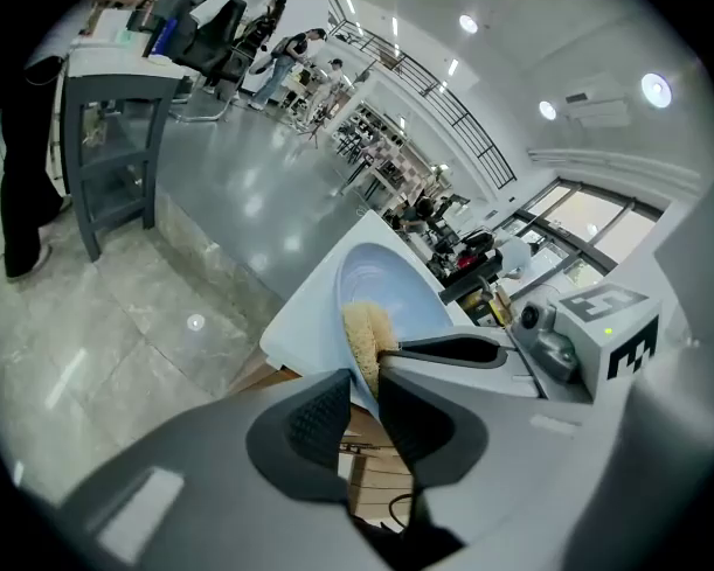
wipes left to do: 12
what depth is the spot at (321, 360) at 0.12 metres
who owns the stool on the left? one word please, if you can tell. unknown
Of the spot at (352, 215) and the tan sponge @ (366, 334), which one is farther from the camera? the spot at (352, 215)
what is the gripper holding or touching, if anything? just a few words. a blue plate
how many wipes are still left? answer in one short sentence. there are 12 wipes left to do.
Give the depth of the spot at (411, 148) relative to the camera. 4.01 metres
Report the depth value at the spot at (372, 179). 2.38 metres
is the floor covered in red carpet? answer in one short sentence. no, the floor isn't red carpet.
